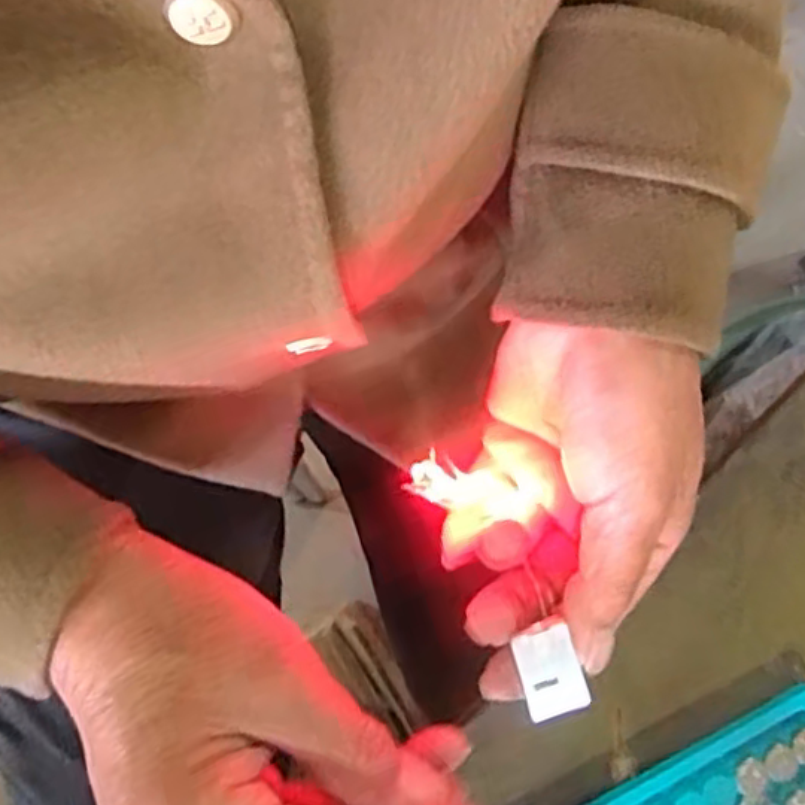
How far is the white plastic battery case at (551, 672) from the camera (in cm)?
26.4
